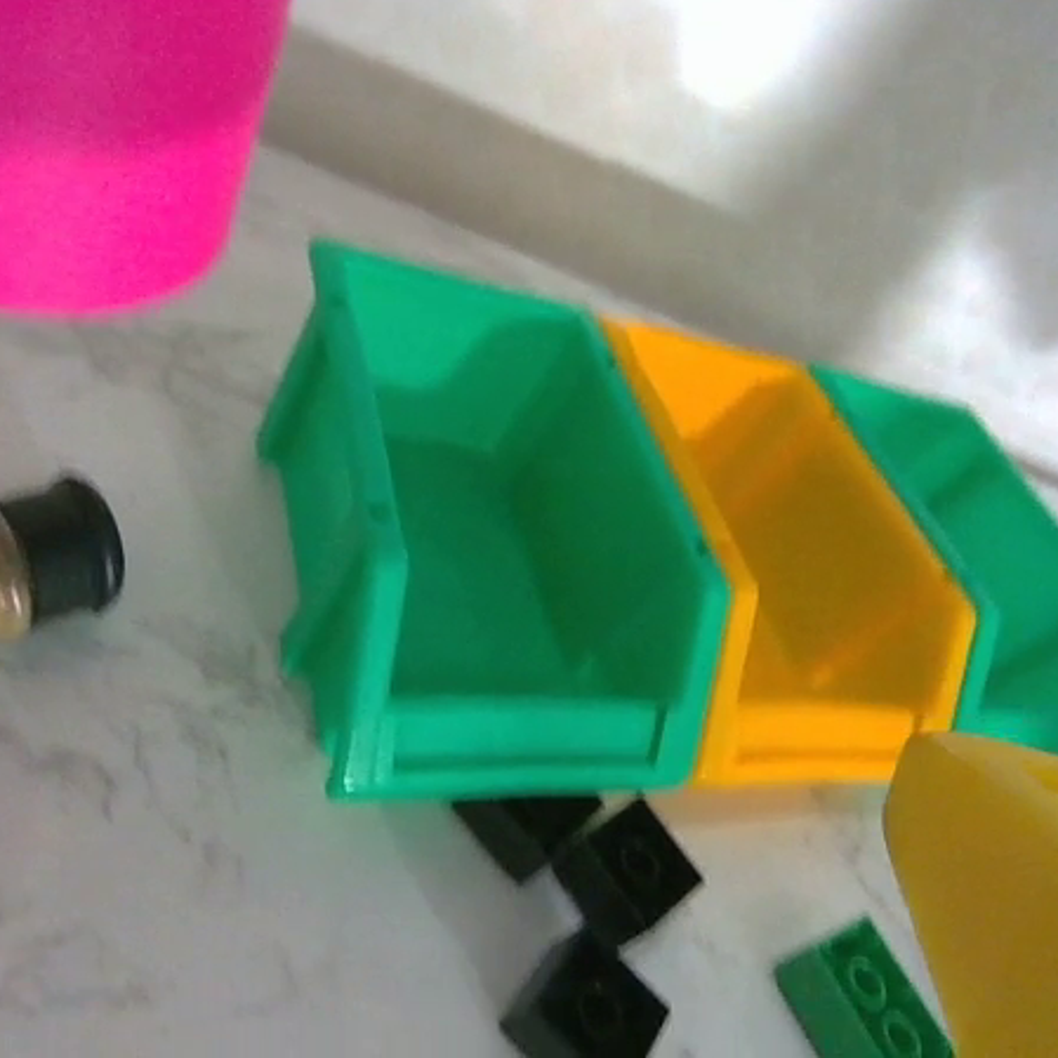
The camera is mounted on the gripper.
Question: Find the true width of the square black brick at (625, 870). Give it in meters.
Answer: 0.036 meters.

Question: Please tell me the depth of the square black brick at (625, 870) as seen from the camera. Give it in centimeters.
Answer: 27.0 centimeters.

